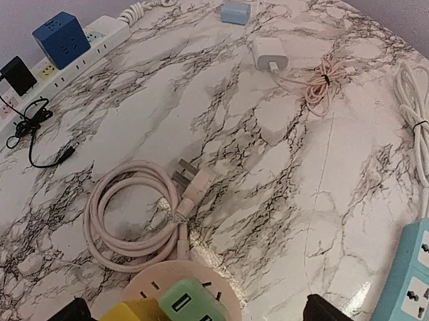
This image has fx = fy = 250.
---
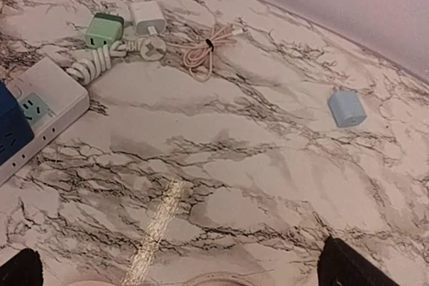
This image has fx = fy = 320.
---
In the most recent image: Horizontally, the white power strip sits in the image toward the left.
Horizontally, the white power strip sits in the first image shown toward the left.
